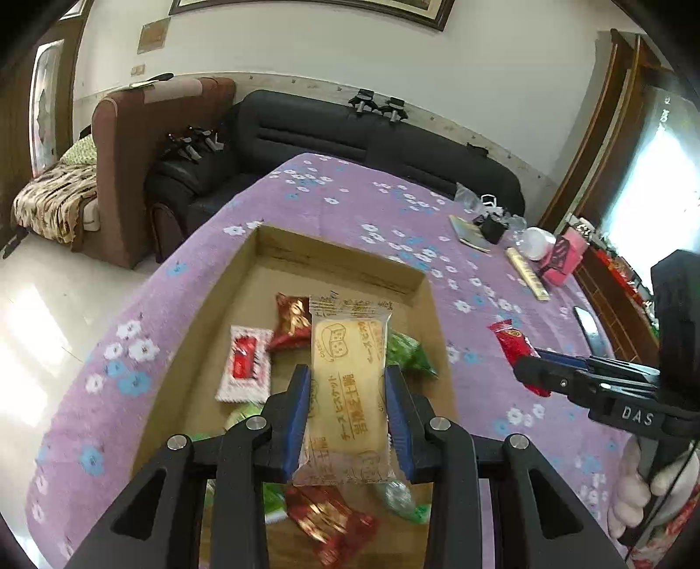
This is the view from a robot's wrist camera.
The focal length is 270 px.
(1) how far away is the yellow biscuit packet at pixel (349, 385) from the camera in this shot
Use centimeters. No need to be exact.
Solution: Its depth is about 12 cm.
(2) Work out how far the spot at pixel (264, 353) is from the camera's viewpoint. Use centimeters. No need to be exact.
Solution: About 20 cm from the camera.
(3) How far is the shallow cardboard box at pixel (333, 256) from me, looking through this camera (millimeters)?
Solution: Estimated at 297 mm.
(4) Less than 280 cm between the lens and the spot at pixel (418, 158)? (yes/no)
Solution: yes
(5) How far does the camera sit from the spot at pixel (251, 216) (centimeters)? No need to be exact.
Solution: About 34 cm from the camera.
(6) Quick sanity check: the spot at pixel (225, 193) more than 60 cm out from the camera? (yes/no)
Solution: yes
